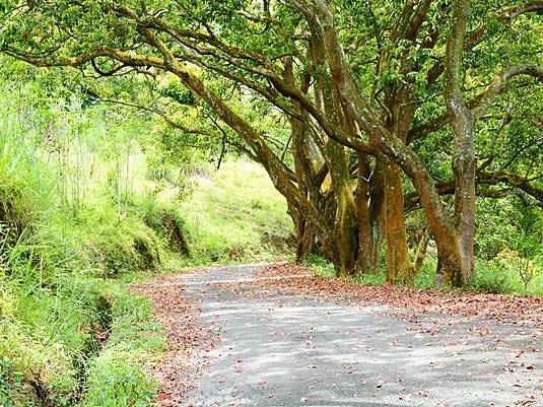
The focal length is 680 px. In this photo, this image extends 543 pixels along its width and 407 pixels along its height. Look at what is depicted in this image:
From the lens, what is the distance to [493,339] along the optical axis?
25.5ft

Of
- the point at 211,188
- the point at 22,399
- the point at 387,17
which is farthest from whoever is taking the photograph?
the point at 211,188

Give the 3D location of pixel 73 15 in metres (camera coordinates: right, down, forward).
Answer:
(-3.49, -3.31, 11.95)

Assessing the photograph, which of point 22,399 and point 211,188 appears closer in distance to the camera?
point 22,399

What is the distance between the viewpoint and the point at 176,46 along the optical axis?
1733 centimetres

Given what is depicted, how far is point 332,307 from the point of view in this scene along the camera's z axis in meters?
11.4

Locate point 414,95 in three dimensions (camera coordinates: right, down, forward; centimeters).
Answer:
(304, -228, 1447)

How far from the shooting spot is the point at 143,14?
1374 centimetres

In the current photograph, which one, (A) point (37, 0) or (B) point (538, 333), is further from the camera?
(A) point (37, 0)

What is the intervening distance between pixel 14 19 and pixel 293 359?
7593mm

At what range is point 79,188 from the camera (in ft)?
55.4

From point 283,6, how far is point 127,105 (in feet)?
23.5

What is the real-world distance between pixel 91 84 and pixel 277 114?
8.99m

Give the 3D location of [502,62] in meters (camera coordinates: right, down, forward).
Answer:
(5.00, -3.05, 14.76)

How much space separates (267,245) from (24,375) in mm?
30595

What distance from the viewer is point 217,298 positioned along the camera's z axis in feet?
43.4

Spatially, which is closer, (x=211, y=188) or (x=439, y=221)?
(x=439, y=221)

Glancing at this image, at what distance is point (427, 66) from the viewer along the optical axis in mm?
12862

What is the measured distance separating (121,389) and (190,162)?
21.7 meters

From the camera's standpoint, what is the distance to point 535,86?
16.1 metres

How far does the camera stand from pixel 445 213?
42.8ft

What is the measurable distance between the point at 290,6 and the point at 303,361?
381 inches

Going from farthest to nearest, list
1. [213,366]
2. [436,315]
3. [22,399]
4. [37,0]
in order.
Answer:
[37,0] > [436,315] > [213,366] > [22,399]
